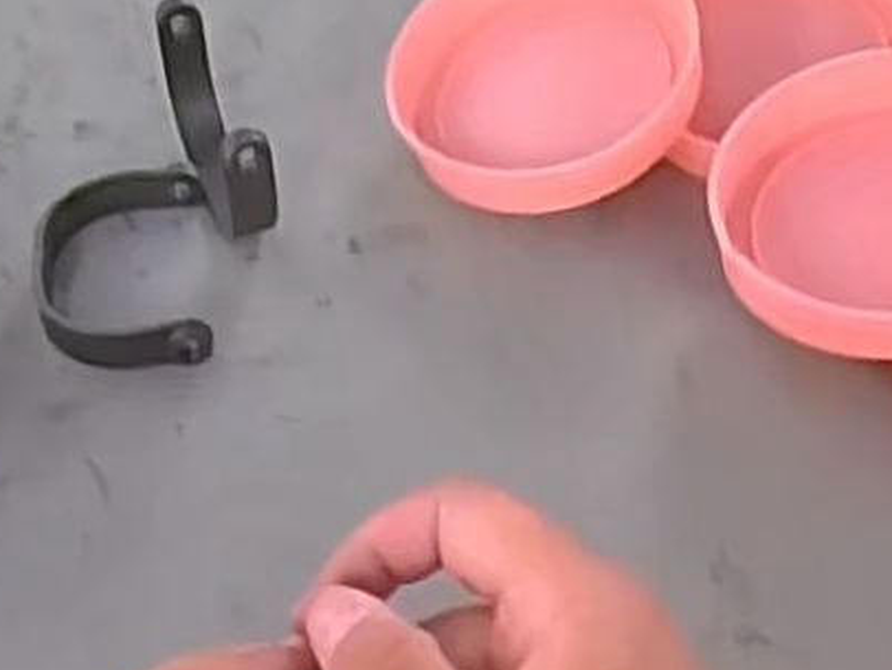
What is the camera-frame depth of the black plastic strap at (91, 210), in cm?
44.0
